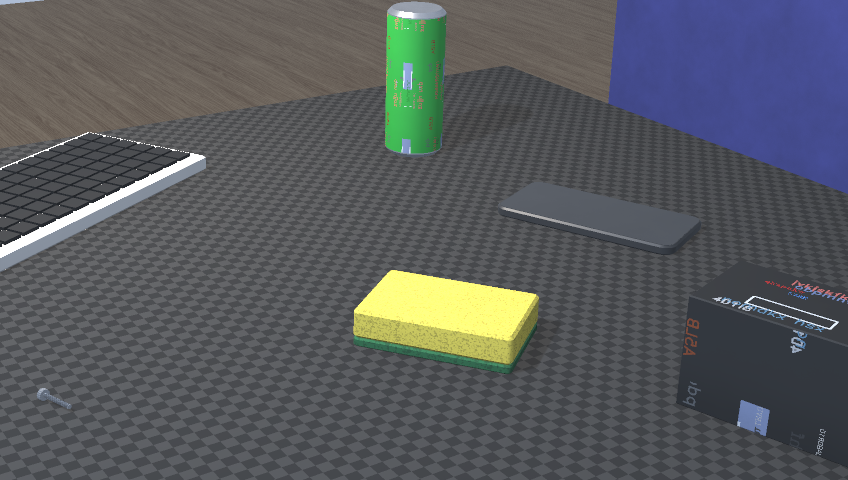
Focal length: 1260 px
the can near <415, 78> observed depth:
1.121 metres
the bolt near <46, 395> observed depth:
0.737 metres
the sponge near <447, 321> observed depth:
0.792 metres
the phone near <601, 217> observed depth:
1.009 metres
the spot at pixel <640, 155> observed depth:
1.177 metres
the spot at pixel <28, 155> observed depth:
1.130 metres
range the sponge near <447, 321> to the can near <415, 78>:
0.383 metres
Euclidean distance the bolt near <46, 395> to the spot at pixel <2, 120>:
3.132 metres
